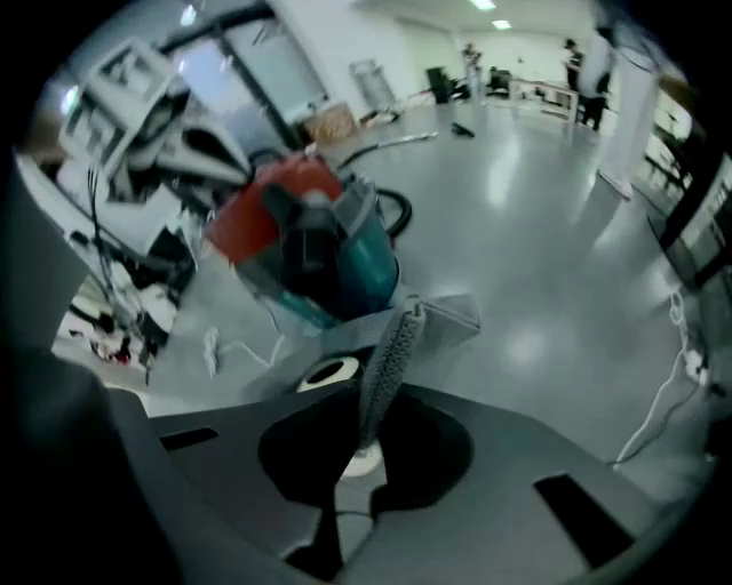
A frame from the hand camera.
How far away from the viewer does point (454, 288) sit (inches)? About 18.3 inches from the camera.
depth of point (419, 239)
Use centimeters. Roughly 59.8 centimeters.
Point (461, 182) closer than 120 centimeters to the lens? yes
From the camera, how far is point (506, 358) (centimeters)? Estimated at 33.5 centimeters.
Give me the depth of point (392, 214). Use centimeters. Point (392, 214) sits about 71.2 centimeters away.
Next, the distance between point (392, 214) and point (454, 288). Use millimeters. They're about 439 millimeters apart.
